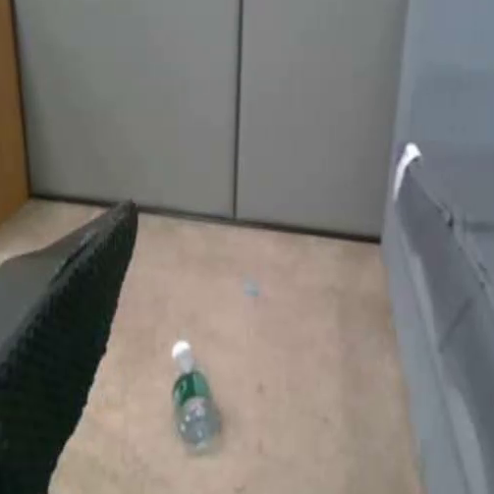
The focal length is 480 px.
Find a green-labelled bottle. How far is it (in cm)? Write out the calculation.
Pixel: (193, 398)
Edge pixels: (178, 340), (205, 448)
Size in the image = √((205 - 178)² + (448 - 340)²) = 111 px
Real size ≈ 17.8 cm
Distance from the camera = focal length · real size / size in the image = 480 · 17.8 / 111 = 77.0 cm
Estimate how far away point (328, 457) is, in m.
0.744
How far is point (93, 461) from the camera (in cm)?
68.6
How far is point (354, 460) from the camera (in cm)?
74.4
